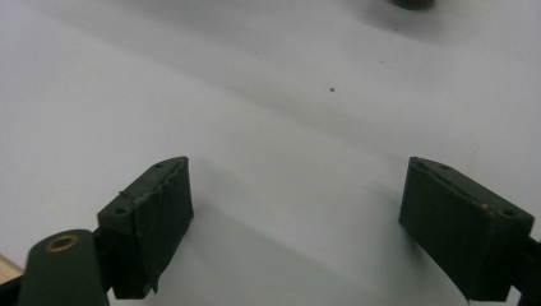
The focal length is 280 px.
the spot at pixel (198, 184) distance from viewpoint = 4.3 in
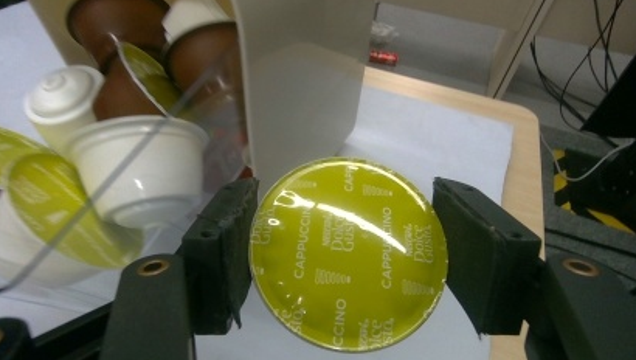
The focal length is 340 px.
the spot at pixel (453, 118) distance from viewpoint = 14.6 in
